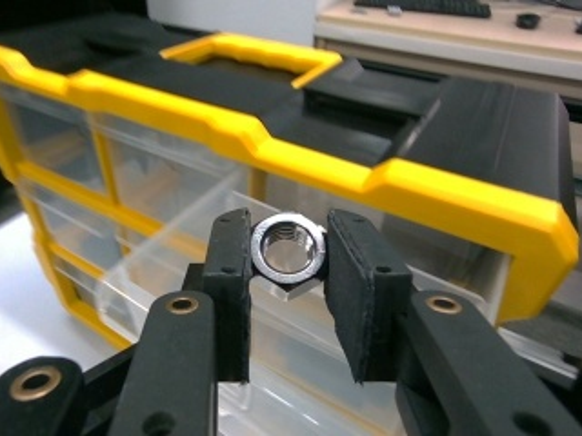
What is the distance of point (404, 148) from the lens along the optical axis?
0.584 feet

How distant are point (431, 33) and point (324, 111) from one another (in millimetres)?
1148

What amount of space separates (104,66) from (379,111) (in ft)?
0.564

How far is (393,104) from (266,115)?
0.071 meters

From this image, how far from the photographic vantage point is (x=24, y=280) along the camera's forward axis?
49.2cm

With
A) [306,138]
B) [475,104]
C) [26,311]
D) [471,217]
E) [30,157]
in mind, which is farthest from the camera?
[26,311]

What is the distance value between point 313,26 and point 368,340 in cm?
134.9

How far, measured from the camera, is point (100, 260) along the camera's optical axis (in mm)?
350

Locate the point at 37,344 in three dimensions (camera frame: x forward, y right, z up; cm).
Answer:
(42.2, -28.8, -14.4)

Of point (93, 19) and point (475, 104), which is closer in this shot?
point (475, 104)

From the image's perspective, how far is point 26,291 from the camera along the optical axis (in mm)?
478

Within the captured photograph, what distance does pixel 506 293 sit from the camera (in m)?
0.160

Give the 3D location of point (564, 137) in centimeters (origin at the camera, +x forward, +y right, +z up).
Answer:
(20.7, 13.4, 4.0)

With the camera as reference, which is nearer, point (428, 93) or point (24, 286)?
point (428, 93)

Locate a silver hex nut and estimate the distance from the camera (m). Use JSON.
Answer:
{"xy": [288, 247], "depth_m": 0.112}

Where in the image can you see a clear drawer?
(168,262)

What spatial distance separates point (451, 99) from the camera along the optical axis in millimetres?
232

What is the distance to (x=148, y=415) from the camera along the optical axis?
0.151 feet

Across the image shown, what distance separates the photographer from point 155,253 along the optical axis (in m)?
0.148
